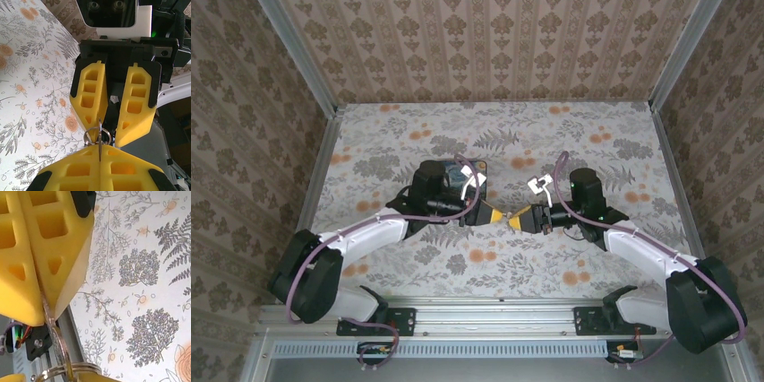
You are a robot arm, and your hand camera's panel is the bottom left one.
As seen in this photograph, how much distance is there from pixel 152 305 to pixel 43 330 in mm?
188

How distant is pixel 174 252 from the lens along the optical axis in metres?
0.340

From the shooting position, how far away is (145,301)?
0.341m

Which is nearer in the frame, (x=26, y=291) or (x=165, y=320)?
(x=26, y=291)

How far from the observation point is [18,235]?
0.319ft

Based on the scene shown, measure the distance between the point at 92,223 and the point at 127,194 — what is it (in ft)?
1.219

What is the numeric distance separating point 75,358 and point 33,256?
0.307m

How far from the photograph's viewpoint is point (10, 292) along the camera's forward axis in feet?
0.309

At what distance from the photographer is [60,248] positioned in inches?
3.95

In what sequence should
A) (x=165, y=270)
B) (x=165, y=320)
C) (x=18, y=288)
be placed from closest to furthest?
(x=18, y=288) < (x=165, y=320) < (x=165, y=270)

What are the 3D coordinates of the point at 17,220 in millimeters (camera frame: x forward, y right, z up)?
(99, -27, 23)

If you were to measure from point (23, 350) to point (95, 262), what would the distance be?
0.619ft

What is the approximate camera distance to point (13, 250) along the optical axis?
0.095 metres

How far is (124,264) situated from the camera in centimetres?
39.5

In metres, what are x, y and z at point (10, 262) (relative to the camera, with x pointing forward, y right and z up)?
(0.094, -0.027, 0.008)

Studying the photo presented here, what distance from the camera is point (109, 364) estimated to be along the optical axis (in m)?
0.342

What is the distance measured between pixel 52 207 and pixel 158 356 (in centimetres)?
23.0

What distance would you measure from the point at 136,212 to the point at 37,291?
35.1 centimetres

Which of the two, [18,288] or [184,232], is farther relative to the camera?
[184,232]

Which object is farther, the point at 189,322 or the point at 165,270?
the point at 165,270

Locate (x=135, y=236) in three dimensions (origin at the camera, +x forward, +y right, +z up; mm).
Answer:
(401, 51, 65)

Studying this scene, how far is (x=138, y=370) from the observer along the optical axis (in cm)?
31.0

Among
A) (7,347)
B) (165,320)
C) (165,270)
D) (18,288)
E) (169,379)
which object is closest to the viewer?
(18,288)
